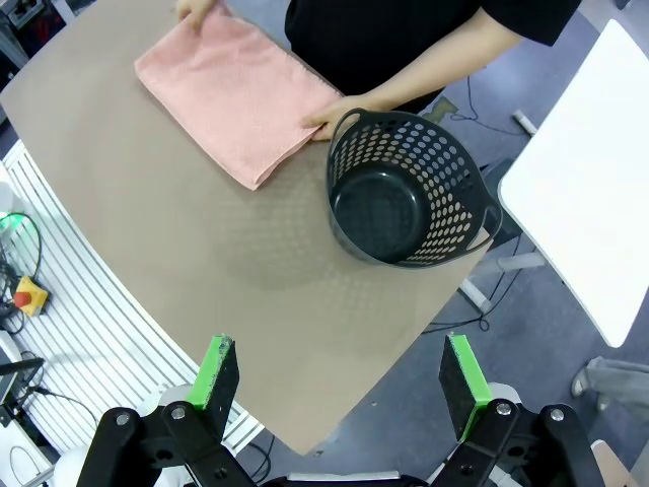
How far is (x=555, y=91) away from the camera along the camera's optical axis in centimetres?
191.0

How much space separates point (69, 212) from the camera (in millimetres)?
645

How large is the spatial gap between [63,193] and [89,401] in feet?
1.66

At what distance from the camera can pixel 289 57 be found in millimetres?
737

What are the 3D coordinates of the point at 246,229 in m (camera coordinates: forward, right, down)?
(0.685, -0.150, -0.038)

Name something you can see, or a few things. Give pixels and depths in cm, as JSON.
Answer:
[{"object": "towel", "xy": [223, 97], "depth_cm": 70.1}, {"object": "basket", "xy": [406, 193], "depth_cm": 72.6}]

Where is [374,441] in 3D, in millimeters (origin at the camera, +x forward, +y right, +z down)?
(1556, 229, 901)

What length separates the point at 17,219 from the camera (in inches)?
29.46

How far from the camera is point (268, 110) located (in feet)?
2.32

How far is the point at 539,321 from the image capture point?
1.72m

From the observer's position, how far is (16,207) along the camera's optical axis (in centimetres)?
75.2

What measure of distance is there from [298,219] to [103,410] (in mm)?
673

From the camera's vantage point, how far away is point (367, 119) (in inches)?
21.18

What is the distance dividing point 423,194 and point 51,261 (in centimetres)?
91.1

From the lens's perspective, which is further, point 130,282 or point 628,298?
point 628,298

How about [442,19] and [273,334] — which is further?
[273,334]

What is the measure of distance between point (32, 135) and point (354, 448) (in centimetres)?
172.0

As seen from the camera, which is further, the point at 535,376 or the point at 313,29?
the point at 535,376
